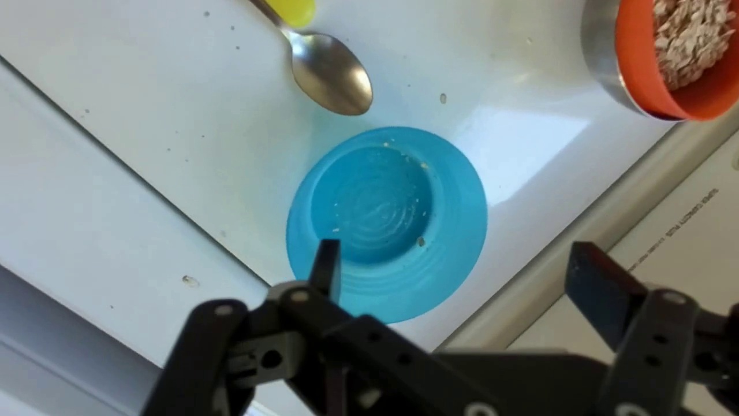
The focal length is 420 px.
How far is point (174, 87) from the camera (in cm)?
23.1
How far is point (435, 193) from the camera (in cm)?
28.7
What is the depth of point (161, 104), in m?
0.23
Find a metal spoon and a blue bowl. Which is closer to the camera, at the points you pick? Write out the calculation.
Metal spoon: pixel (332, 74), depth ≈ 23.5 cm
Blue bowl: pixel (372, 199), depth ≈ 27.8 cm
Compare the depths: 23.5 < 27.8
Closer: metal spoon
